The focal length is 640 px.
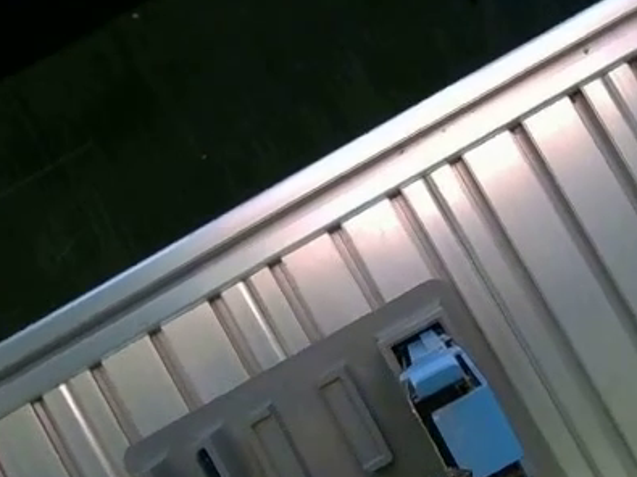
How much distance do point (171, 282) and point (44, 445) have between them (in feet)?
0.382

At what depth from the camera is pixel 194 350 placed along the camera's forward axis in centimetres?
37.3

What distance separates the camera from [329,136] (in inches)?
46.14

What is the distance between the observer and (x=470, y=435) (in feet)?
0.654

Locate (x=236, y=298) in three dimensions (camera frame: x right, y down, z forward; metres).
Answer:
(-0.046, 0.034, 0.371)

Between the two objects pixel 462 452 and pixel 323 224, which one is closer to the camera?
pixel 462 452

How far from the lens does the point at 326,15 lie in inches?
46.95

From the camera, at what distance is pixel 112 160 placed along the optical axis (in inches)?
48.29

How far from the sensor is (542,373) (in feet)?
1.146

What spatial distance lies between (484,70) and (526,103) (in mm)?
31

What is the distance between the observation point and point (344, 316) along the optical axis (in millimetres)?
362

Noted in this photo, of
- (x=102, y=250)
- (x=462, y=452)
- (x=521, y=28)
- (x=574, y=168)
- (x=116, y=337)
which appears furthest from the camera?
(x=102, y=250)

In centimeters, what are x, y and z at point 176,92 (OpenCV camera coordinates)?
(-25.8, -26.9, 121.9)

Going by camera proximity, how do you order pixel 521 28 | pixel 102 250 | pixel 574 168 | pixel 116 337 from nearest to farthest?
1. pixel 574 168
2. pixel 116 337
3. pixel 521 28
4. pixel 102 250

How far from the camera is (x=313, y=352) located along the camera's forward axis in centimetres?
35.7

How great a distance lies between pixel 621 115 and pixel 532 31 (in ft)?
2.883

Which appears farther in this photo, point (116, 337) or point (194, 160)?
point (194, 160)

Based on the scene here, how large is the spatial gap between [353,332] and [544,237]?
0.395 feet

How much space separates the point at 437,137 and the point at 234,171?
2.819 ft

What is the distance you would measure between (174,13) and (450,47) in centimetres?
51.6

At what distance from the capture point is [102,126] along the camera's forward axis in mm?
1233

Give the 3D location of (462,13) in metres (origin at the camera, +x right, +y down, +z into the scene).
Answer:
(0.265, -0.415, 1.160)

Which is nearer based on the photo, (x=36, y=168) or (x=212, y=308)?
(x=212, y=308)
